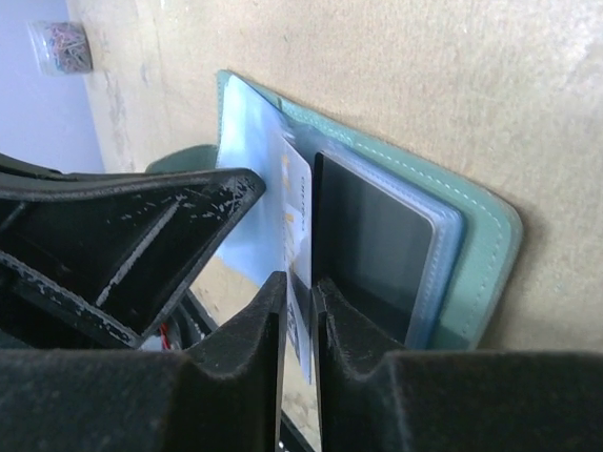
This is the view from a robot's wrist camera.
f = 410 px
Can you tell how far the spot at (199, 288) is from the camera (centimeters)? Answer in JSON. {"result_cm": 34.3}
Out of the spot at (75, 426) and the spot at (435, 7), which is closer in? Answer in JSON. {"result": "spot at (75, 426)"}
Tell me the distance from the camera to the spot at (100, 355). In centimeters, please. Answer in JSON. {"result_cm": 3.4}
depth of the spot at (557, 243)
In centimeters, please. Answer in JSON. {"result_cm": 8.5}
Find the depth of the spot at (278, 26). In centimeters, please. Answer in JSON. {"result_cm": 15.0}
Need depth of the spot at (0, 163) from the camera. In centimeters, please. Answer in JSON. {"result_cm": 15.4}
Distance between the spot at (100, 355) and the spot at (557, 243) please
In centimeters, please. Answer in JSON. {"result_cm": 8.7}
What's the length of the vector from the spot at (278, 26) to the spot at (435, 7) (centimeters)? Answer in JSON. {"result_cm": 7.1}
